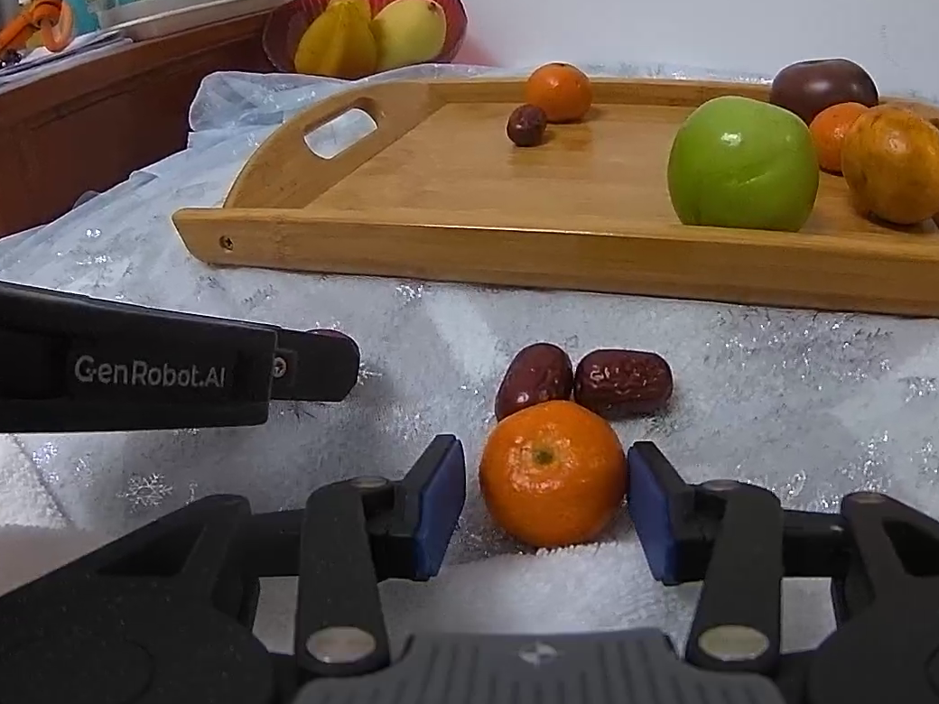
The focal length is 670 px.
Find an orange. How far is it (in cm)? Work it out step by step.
Position in the image: (555, 469)
Edge pixels: (533, 406), (574, 543)
Apparent span = √((574 − 533)² + (543 − 406)²) = 143 px
Physical span ≈ 3.0 cm
Depth = focal length × physical span / apparent span = 670 × 3.0 / 143 = 14.1 cm
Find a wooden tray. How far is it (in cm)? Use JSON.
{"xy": [369, 212], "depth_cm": 25.8}
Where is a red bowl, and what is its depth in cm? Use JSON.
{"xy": [289, 21], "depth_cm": 66.5}
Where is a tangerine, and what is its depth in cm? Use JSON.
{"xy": [826, 123], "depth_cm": 31.5}
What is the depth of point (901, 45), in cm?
66.5
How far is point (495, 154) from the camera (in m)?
0.373
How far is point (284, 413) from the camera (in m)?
0.204
